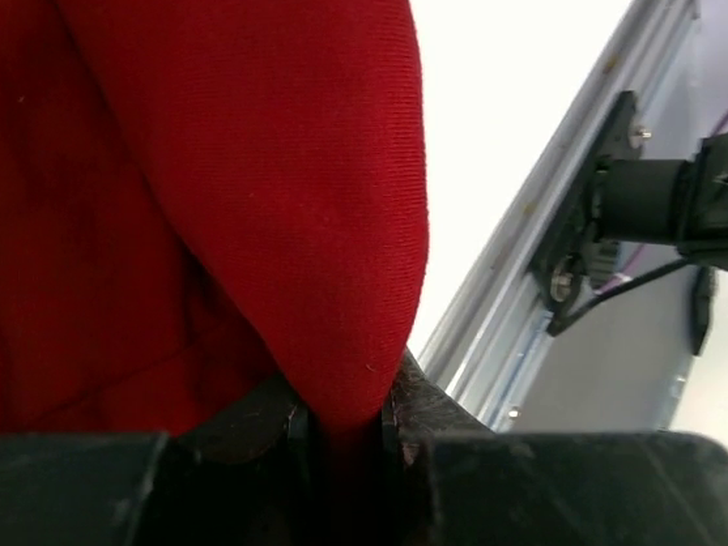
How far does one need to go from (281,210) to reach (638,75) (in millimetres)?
467

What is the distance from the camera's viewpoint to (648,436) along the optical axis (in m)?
0.034

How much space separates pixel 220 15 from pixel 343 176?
0.038 meters

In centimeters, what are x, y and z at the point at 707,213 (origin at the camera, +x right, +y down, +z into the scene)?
(21.3, -3.7, 31.0)

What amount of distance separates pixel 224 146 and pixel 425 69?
0.564 feet

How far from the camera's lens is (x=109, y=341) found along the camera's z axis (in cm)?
12.9

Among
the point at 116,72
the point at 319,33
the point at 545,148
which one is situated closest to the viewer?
the point at 319,33

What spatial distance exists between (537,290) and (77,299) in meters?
0.307

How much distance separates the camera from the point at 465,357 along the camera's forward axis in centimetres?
30.4

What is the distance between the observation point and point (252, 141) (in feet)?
0.300

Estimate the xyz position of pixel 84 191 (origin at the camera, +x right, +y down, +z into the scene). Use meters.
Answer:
(-0.067, -0.020, 0.124)

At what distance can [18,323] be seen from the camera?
11.8 cm

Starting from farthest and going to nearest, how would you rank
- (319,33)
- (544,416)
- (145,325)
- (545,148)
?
1. (544,416)
2. (545,148)
3. (145,325)
4. (319,33)

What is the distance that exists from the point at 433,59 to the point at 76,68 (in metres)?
0.167

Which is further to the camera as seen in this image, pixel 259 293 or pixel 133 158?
pixel 133 158

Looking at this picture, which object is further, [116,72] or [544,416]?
[544,416]

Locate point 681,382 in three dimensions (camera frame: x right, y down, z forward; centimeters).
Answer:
(49.0, 16.8, 76.7)

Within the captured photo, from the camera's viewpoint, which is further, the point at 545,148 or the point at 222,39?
the point at 545,148

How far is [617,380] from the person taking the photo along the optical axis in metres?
0.527

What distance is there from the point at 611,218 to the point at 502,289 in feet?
0.388

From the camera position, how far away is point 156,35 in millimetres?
100

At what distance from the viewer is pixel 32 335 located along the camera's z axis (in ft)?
0.391

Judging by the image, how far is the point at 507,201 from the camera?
0.313 metres
